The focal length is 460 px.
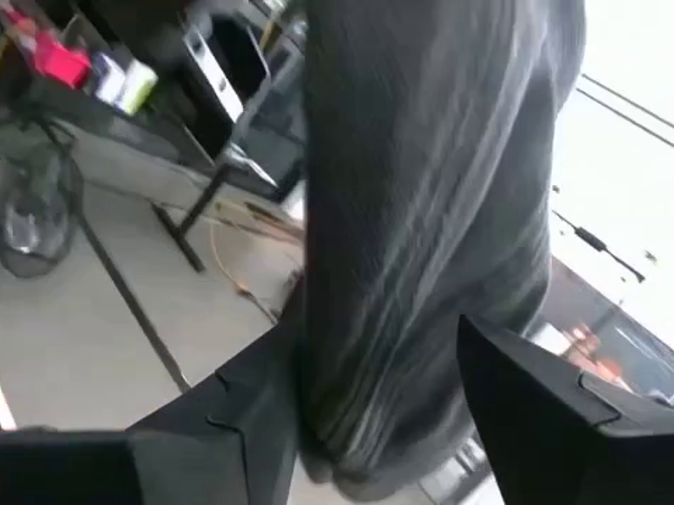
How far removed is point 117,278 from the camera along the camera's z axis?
8.079ft

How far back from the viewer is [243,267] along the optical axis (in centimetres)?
369.6

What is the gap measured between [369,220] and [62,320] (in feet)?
7.336

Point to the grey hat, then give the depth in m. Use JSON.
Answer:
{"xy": [430, 211], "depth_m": 0.090}

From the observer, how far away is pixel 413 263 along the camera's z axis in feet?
0.302

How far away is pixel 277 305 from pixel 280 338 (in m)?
3.504

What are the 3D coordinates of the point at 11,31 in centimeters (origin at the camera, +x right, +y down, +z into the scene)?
(-133.8, -91.1, 188.0)

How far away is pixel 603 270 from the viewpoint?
3.777 m

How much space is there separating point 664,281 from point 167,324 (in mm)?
3830

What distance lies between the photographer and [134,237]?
2.921 metres

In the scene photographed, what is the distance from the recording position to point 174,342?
2.346m

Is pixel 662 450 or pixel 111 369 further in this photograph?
pixel 111 369

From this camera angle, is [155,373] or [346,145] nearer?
[346,145]

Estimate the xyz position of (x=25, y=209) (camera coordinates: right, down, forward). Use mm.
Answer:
(-1210, -167, 1779)

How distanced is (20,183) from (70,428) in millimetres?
966

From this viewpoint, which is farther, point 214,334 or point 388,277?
point 214,334

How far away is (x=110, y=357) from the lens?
197.4 centimetres

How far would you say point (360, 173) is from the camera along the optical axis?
85 millimetres
